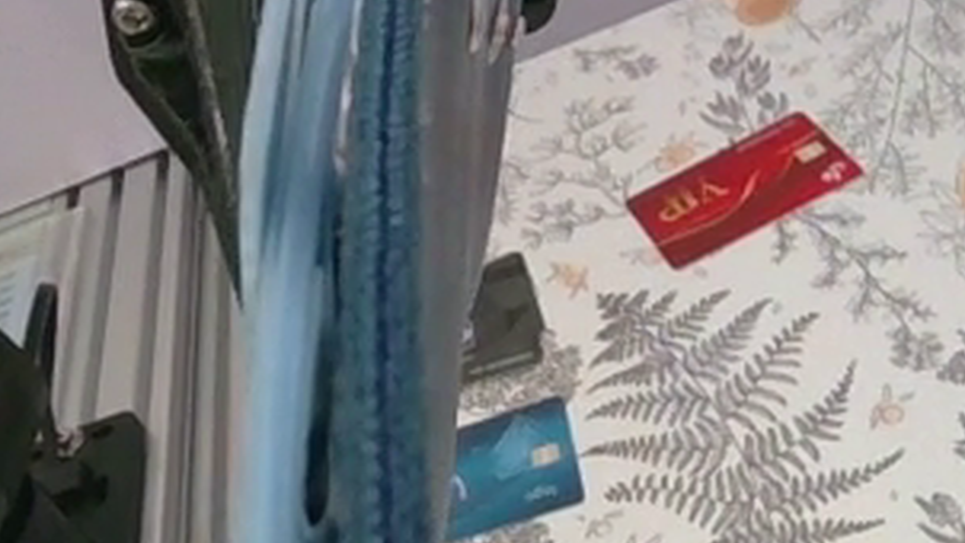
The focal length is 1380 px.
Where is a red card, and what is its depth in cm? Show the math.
Location: (787, 164)
Edges: (651, 235), (831, 145)
Span in the image = √((831 - 651)² + (235 - 145)²) = 201 px
Actual span ≈ 8.3 cm
Depth = focal length · actual span / span in the image = 1380 · 8.3 / 201 = 57.0 cm
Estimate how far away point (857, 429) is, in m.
0.465
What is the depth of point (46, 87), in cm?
76.6
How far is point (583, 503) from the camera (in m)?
0.493
